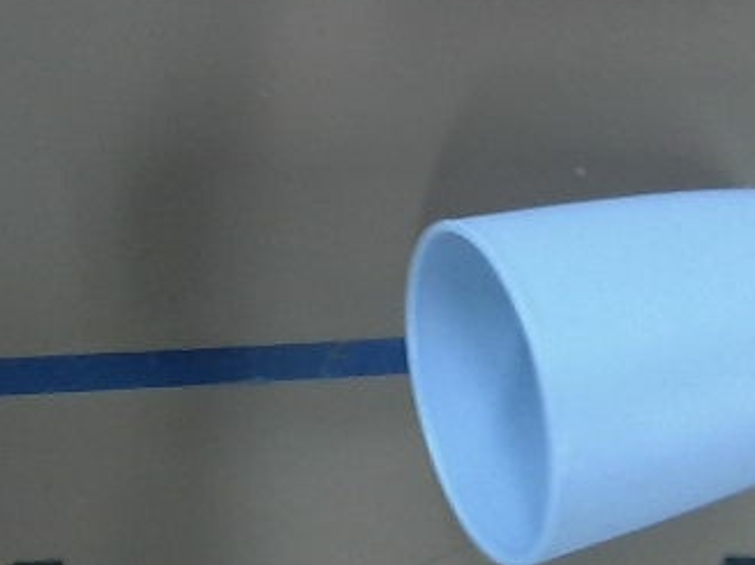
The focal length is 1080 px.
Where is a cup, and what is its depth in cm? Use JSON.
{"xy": [640, 358], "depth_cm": 21.6}
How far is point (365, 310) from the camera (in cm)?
27.1
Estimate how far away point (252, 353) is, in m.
0.27
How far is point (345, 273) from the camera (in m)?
0.27
